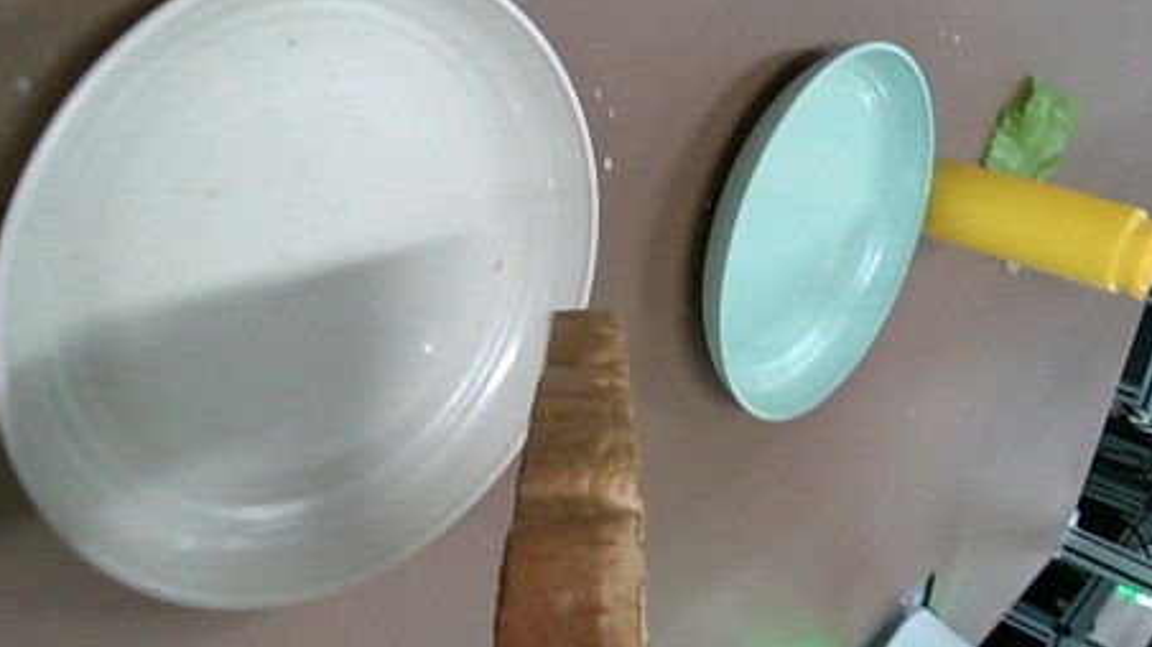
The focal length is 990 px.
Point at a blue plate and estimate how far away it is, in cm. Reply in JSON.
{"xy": [819, 215], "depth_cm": 53.7}
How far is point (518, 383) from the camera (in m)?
0.377
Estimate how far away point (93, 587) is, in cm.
28.9
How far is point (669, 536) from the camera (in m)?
0.549
